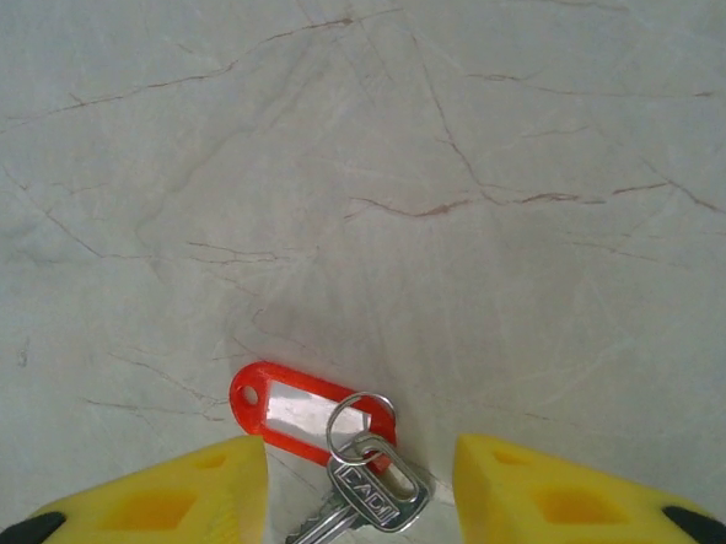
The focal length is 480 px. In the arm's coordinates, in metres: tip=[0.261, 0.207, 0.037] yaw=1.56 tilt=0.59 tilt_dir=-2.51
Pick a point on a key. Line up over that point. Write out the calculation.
Key: at (359, 495)
Going straight down, the gripper lands at: (399, 421)
Offset right in the picture ≈ -0.011 m
Offset up in the picture ≈ -0.020 m
Picture right, in the arm's axes = (cos(yaw), sin(yaw)) = (cos(1.56), sin(1.56)) = (0.011, 1.000)
Picture up, in the arm's axes = (-sin(yaw), cos(yaw)) = (-1.000, 0.011)
Move = offset right × picture right + offset up × picture up = -0.011 × (0.011, 1.000) + (-0.020) × (-1.000, 0.011) = (0.020, -0.011) m
Goal = tip + move = (0.261, 0.207) + (0.020, -0.011) = (0.281, 0.196) m
Length of the move = √(0.020² + (-0.011)²) = 0.023 m
Already lined up (within 0.02 m)? 0.023 ≥ 0.02, so no
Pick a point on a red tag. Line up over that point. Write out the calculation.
Red tag: at (292, 409)
Going straight down, the gripper lands at: (399, 421)
Offset right in the picture ≈ -0.030 m
Offset up in the picture ≈ 0.000 m
Picture right, in the arm's axes = (cos(yaw), sin(yaw)) = (cos(1.56), sin(1.56)) = (0.011, 1.000)
Picture up, in the arm's axes = (-sin(yaw), cos(yaw)) = (-1.000, 0.011)
Move = offset right × picture right + offset up × picture up = -0.030 × (0.011, 1.000) + 0.000 × (-1.000, 0.011) = (0.000, -0.030) m
Goal = tip + move = (0.261, 0.207) + (0.000, -0.030) = (0.261, 0.177) m
Length of the move = √(0.000² + (-0.030)²) = 0.030 m
Already lined up (within 0.02 m)? 0.030 ≥ 0.02, so no
